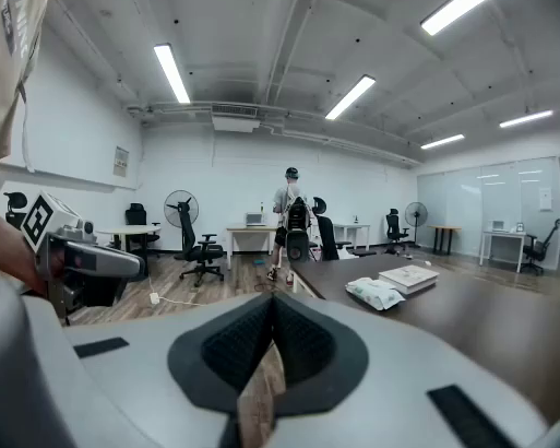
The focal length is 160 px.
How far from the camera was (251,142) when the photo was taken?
3.648 metres

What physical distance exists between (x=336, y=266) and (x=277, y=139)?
3.697 metres

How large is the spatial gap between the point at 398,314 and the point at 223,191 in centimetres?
371.3

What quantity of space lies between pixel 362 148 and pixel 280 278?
390.3 cm

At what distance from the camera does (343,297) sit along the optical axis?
57.9 cm

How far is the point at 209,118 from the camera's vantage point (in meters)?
3.276

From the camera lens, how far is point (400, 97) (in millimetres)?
2679

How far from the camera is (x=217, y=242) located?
141.34 inches

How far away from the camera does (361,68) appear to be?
6.894 feet

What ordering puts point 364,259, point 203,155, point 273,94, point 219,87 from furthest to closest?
point 203,155 → point 273,94 → point 219,87 → point 364,259

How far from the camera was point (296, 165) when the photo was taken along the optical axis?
12.842 feet

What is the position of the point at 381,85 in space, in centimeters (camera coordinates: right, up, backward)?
(214.2, 281.2, -245.5)

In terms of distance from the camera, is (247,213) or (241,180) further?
(241,180)

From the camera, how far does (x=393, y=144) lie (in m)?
4.201

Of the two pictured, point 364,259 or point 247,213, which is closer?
point 364,259

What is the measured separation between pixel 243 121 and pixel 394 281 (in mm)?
3580

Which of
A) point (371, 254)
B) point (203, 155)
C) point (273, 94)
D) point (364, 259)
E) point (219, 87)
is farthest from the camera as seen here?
point (203, 155)

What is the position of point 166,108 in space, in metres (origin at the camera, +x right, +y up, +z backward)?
(-2.403, 2.414, -2.583)

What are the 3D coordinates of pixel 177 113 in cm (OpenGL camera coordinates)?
(-226.5, 242.7, -281.5)

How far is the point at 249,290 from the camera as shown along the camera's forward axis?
2146 mm

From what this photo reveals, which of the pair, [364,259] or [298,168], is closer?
[364,259]

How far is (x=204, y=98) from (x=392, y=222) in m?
5.861

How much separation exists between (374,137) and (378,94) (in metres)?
1.455
